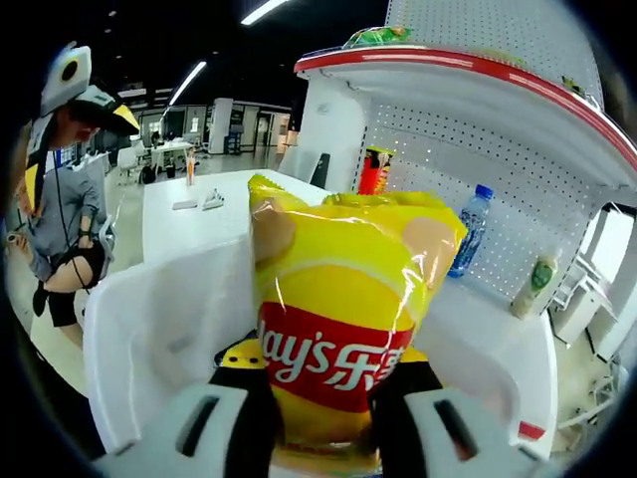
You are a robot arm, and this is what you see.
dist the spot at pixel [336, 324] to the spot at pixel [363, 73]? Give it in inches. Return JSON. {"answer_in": 16.4}
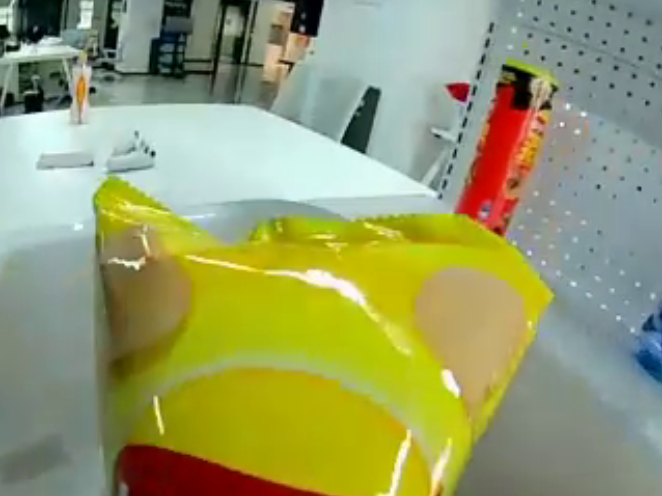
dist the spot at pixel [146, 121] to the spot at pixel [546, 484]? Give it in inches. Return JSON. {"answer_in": 56.9}
